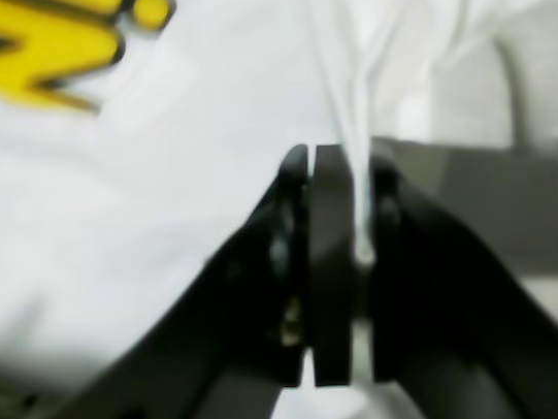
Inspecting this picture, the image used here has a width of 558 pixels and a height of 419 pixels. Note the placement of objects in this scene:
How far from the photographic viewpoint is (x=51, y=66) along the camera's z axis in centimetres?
21.2

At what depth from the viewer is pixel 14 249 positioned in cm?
20.7

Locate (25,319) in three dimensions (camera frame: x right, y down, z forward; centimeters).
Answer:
(-8.5, 3.7, 20.5)

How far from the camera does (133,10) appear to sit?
0.656 ft

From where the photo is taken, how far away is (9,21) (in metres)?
0.211

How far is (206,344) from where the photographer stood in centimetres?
7.0

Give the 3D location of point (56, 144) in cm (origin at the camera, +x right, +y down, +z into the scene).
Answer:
(-7.8, -2.3, 21.1)

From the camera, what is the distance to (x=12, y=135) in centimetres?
21.4

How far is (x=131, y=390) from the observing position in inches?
2.51

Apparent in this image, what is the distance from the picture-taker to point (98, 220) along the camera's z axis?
0.201 m

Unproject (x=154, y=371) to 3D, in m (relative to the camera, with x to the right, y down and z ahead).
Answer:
(-0.014, 0.018, 0.066)

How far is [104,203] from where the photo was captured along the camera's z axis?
0.657ft
